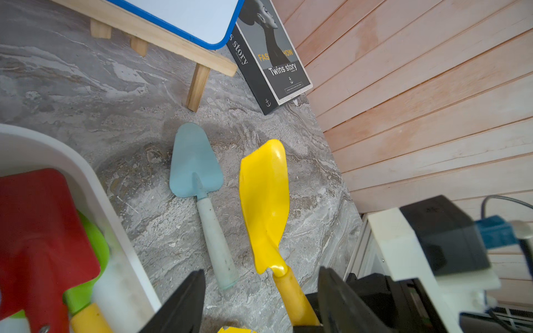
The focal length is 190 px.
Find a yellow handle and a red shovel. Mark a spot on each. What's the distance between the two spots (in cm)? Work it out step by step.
Yellow handle: pixel (300, 312), depth ≈ 15.4 cm
Red shovel: pixel (48, 261), depth ≈ 14.4 cm
Offset in the image plane ≈ 20.2 cm
Depth offset = 15.4 - 14.4 = 1.0 cm
Distance = sqrt(offset in the image plane^2 + depth offset^2) = sqrt(20.2^2 + 1.0^2) = 20.2 cm
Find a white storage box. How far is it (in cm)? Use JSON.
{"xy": [125, 296], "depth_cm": 17.4}
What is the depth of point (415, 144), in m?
0.47
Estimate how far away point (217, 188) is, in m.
0.26
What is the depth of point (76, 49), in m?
0.20
